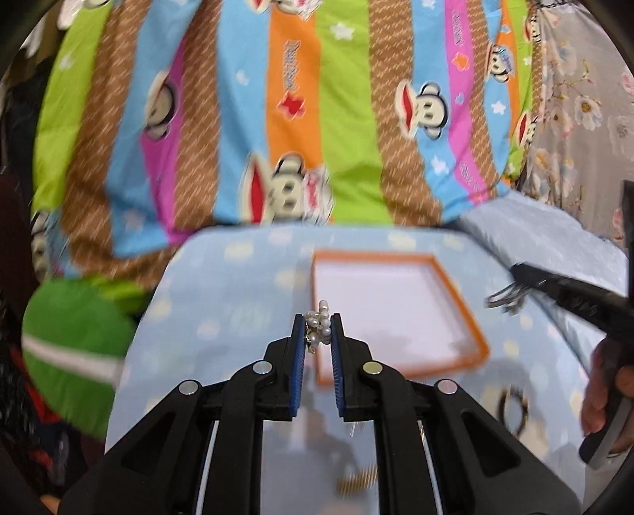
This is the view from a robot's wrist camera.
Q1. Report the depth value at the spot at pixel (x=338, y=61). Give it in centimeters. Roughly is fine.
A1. 48 centimeters

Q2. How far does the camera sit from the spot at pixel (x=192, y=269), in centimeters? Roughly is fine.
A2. 35 centimeters

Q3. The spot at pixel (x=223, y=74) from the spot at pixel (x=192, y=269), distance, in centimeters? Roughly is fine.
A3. 43 centimeters

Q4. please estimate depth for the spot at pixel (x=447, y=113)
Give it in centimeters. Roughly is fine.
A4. 58 centimeters

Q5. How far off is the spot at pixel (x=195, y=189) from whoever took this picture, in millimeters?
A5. 491 millimeters

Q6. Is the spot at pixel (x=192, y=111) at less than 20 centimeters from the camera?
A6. no

